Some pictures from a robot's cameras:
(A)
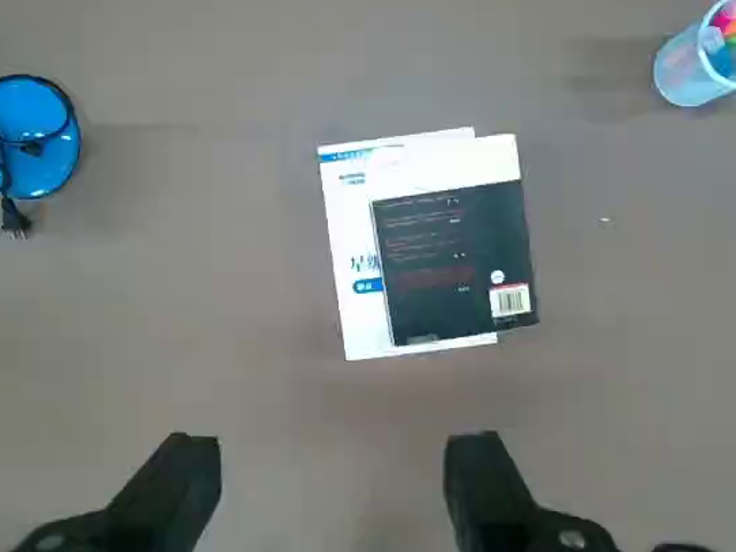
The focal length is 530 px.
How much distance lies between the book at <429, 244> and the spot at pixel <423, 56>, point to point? Looks like 219 mm.
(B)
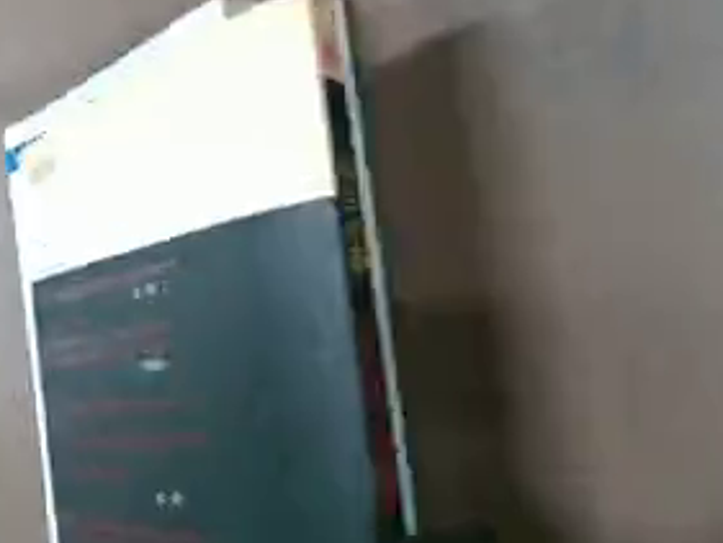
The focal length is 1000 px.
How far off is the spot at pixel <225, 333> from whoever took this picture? The depth is 253 mm.
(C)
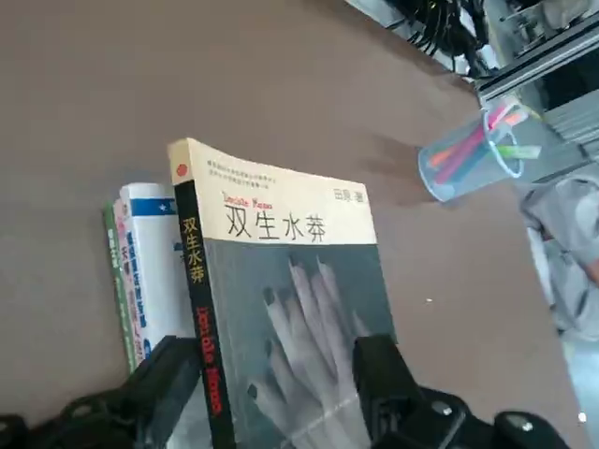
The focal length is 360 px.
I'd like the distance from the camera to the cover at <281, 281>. Approximately 192 mm.
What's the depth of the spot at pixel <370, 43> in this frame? Somewhere near 495 mm.
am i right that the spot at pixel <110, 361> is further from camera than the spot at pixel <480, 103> no
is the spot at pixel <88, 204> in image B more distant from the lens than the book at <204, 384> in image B yes
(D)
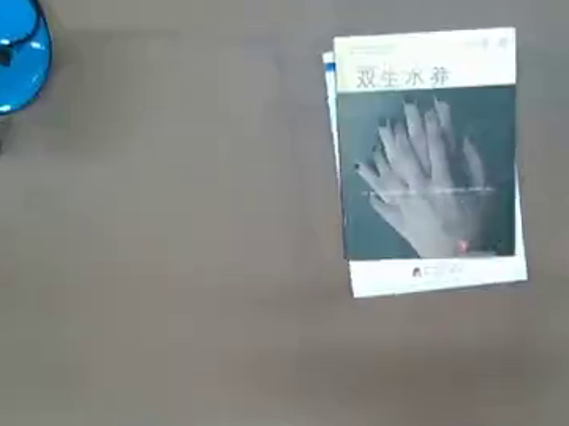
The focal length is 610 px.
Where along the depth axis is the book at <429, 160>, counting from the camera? Close to 568 mm.
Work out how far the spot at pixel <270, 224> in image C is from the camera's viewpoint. Depth: 198 mm.
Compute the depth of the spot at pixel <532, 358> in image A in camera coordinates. The depth is 630 mm.
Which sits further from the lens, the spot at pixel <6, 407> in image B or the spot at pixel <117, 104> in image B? The farther one is the spot at pixel <6, 407> in image B.
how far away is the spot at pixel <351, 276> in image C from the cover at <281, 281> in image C Just about 71 mm.
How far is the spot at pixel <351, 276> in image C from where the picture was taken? Somewhere near 247 mm.
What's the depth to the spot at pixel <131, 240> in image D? Looks like 685 mm.
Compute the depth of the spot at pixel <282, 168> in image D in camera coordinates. Its depth is about 649 mm.
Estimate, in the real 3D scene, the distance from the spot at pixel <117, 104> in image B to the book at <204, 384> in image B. Close to 90 mm.
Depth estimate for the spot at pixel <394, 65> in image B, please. 279 mm or so.
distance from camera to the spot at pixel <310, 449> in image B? Roughly 232 mm.
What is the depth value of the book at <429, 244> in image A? 563 mm, roughly.
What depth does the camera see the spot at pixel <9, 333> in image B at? 524 mm from the camera.
